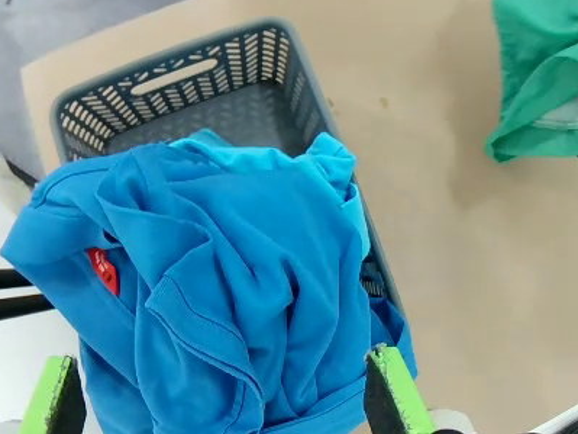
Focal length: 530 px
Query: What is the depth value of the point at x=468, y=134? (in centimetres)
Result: Approximately 54.9 centimetres.
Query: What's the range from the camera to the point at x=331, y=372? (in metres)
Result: Approximately 0.344 metres.
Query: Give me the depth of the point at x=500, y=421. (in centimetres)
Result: Approximately 52.8 centimetres.
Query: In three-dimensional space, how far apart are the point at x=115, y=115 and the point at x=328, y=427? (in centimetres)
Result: Approximately 34.4 centimetres.
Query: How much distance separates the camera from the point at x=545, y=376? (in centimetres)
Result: Approximately 53.3 centimetres.
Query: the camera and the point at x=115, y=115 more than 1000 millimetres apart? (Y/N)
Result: N.
